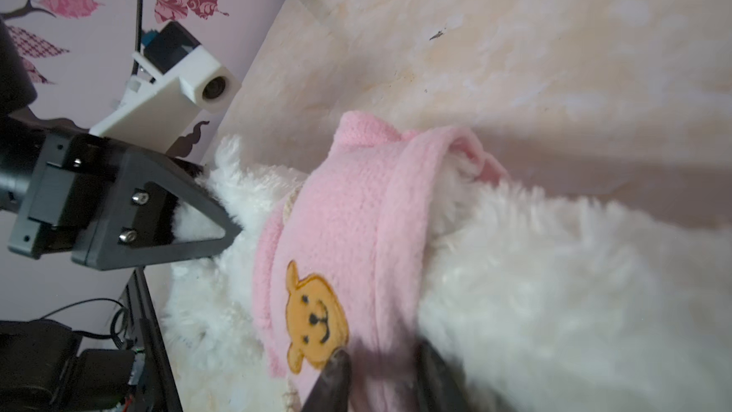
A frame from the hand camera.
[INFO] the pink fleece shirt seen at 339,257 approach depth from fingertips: 2cm.
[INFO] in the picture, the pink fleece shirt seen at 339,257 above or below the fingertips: Above.
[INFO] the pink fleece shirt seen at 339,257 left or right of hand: Left.
